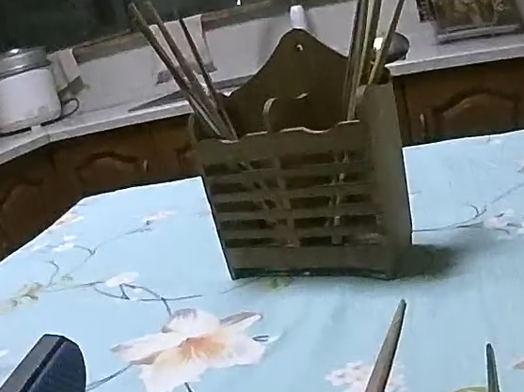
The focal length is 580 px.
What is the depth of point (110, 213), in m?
0.737
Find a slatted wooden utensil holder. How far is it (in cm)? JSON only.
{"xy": [311, 191], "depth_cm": 41.9}
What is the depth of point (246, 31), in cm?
201.7
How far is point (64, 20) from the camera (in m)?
2.272
